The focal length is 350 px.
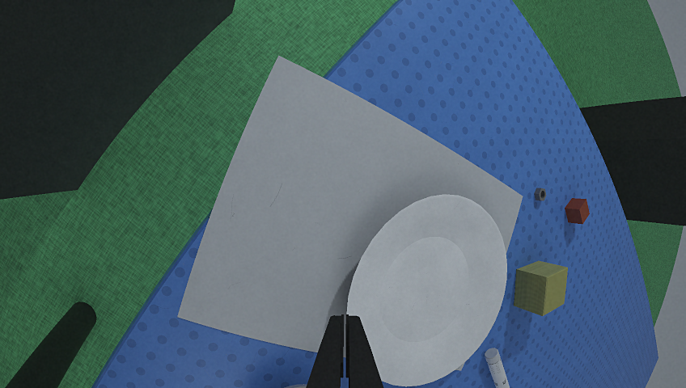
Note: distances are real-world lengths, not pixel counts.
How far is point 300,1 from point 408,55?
882 millimetres

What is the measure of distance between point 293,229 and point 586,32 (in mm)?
2494

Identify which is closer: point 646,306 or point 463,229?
point 463,229

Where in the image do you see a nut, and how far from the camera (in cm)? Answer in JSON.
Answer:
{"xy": [539, 194], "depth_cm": 39.8}

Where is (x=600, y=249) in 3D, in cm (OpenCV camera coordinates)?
(46.7, 10.1, 50.4)

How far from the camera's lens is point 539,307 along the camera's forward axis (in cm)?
36.1

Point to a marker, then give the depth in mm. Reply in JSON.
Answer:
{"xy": [496, 368], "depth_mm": 375}

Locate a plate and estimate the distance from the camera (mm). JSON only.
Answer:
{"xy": [429, 288], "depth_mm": 336}

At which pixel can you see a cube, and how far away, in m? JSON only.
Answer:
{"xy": [540, 287], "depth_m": 0.360}

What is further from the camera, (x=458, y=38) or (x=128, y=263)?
(x=128, y=263)

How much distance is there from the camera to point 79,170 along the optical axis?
2.337 ft

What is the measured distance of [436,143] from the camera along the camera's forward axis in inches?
13.17

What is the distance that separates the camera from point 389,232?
0.295m

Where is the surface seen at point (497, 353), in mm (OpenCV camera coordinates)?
(193, 199, 372)

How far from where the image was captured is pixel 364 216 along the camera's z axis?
306mm

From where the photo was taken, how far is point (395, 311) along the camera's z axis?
1.051ft

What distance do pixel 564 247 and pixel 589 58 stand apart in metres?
2.080

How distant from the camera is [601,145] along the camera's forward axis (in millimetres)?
1120

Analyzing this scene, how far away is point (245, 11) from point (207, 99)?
1.007 feet

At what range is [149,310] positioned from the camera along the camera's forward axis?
0.776ft

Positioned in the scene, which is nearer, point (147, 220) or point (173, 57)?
point (173, 57)
